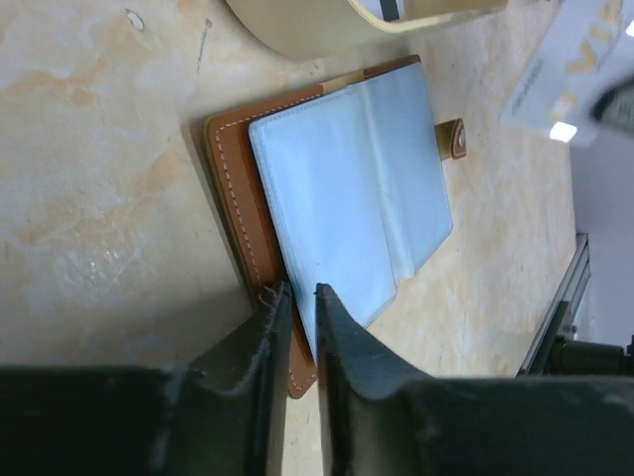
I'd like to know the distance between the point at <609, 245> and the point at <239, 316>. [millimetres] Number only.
741
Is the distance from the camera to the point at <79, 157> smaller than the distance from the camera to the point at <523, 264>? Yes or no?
Yes
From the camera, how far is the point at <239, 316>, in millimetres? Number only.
141
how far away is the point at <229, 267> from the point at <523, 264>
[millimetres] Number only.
356
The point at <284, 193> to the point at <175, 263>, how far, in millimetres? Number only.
43
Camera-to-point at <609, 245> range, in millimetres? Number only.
695
